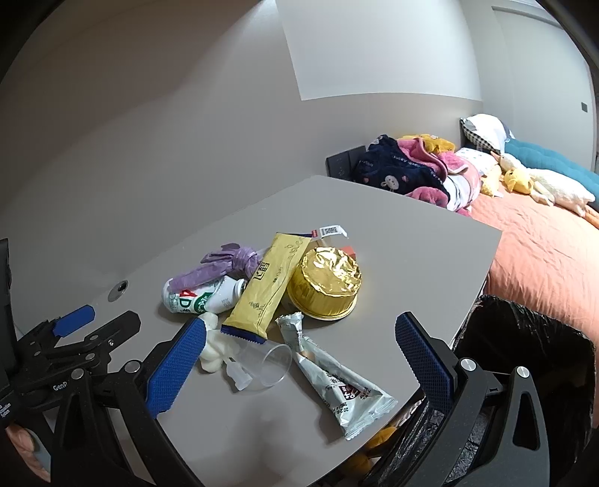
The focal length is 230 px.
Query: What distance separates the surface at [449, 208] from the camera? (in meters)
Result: The depth is 0.604 meters.
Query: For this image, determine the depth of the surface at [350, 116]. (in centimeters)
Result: Somewhere near 60.9 centimeters.
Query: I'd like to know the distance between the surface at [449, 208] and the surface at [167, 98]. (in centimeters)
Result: About 80.2 centimeters.
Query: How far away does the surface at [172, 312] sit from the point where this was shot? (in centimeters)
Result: It's roughly 27.4 centimeters from the lens.
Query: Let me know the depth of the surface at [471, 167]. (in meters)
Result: 0.709 meters, roughly.
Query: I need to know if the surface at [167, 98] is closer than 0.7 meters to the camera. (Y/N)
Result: Y
